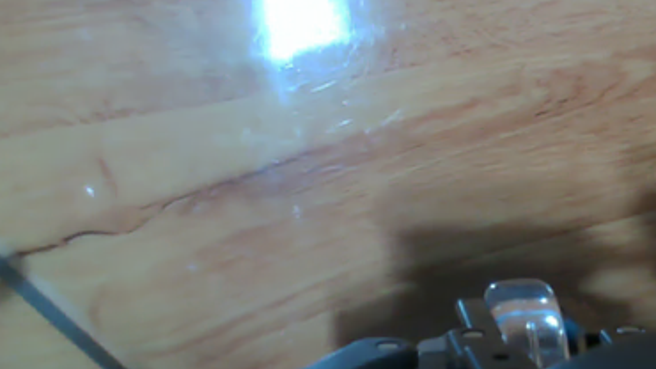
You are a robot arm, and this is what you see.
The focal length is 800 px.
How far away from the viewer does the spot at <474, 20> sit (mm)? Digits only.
392
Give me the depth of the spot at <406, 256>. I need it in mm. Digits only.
403
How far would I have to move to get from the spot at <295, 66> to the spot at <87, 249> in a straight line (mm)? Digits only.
135
